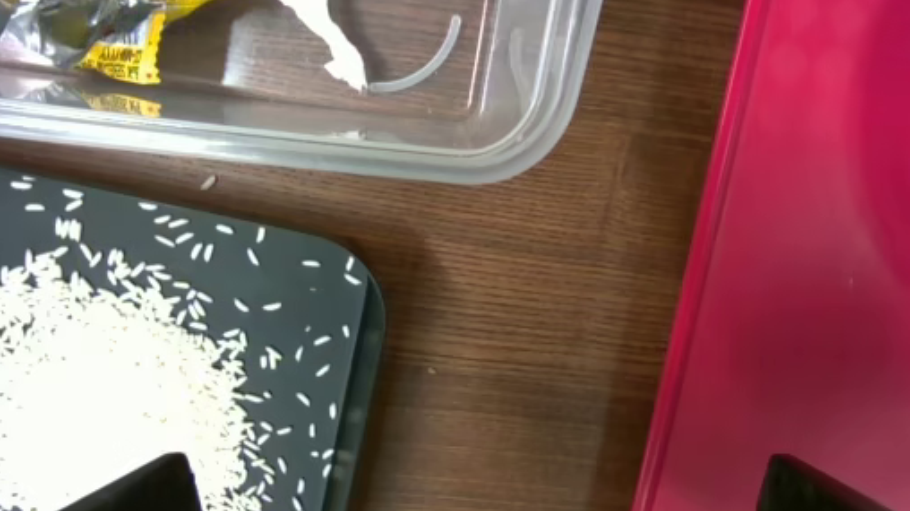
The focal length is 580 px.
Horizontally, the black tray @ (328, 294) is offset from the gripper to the left.
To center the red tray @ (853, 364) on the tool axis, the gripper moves 0.156 m right and 0.067 m down.
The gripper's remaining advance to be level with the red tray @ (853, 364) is 0.131 m.
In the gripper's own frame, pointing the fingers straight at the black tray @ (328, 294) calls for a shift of 0.056 m left and 0.027 m down.
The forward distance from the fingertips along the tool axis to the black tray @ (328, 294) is 0.119 m.
